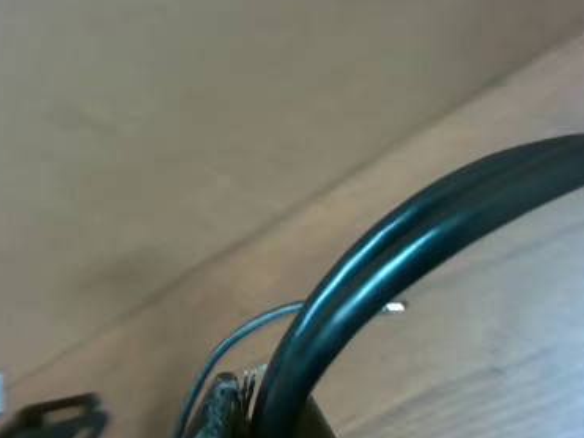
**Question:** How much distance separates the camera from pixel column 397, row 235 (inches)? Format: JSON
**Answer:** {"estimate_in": 2.8}

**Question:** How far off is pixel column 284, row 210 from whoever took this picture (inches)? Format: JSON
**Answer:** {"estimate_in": 25.8}

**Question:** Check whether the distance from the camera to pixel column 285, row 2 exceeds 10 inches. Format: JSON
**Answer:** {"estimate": true}

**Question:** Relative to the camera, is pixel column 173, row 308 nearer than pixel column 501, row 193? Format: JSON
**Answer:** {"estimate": false}

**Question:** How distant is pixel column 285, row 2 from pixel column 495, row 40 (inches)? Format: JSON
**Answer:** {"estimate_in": 8.0}

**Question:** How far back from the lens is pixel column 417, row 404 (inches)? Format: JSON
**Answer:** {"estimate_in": 19.0}

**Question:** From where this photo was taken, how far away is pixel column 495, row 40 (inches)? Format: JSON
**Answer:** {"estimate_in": 18.6}

